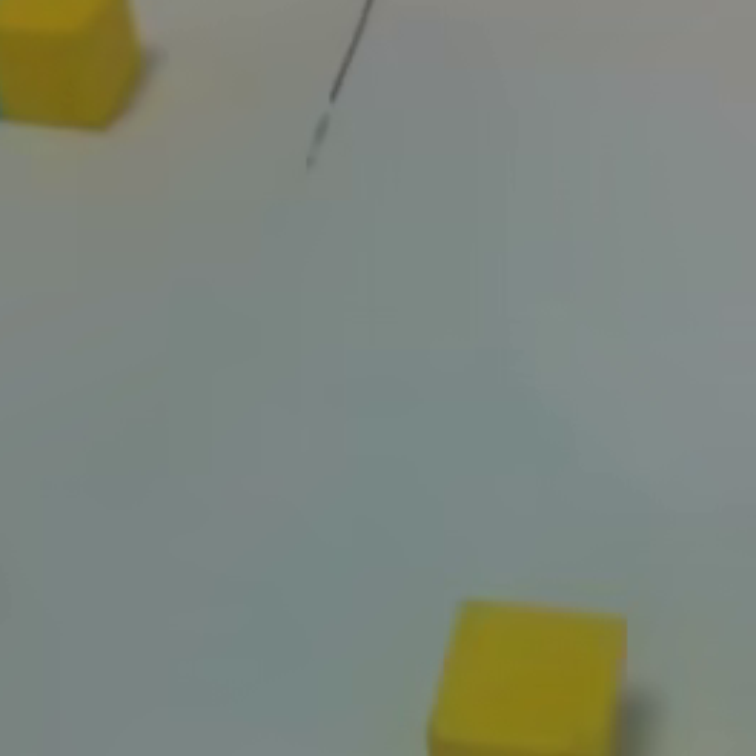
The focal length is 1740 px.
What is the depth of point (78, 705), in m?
0.446
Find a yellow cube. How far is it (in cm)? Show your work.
Location: (525, 720)
Opposite edges: (430, 710), (620, 731)
Size in the image = sqrt((620 - 430)^2 + (731 - 710)^2) = 191 px
Physical size ≈ 4.2 cm
Depth = focal length * physical size / size in the image = 1740 * 4.2 / 191 = 38.3 cm
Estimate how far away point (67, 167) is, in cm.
58.9
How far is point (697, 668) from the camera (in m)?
0.435
